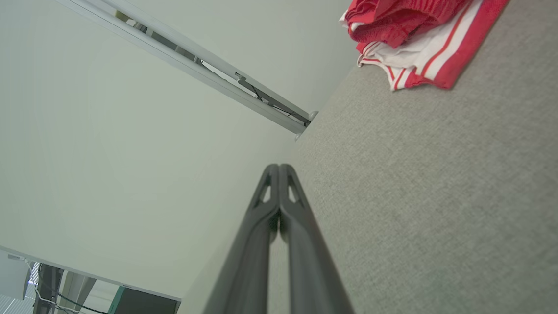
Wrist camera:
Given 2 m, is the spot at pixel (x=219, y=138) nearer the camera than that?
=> Yes.
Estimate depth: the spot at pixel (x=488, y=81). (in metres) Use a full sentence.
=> The distance between the camera and the spot at pixel (x=488, y=81) comes out to 0.163 m.
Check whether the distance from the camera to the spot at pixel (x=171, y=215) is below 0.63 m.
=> No.
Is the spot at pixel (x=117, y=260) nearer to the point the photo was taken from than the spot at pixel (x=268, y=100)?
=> No.
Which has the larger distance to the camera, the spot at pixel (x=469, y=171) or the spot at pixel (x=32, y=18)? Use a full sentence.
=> In terms of distance to the camera, between the spot at pixel (x=469, y=171) and the spot at pixel (x=32, y=18) the larger belongs to the spot at pixel (x=32, y=18).
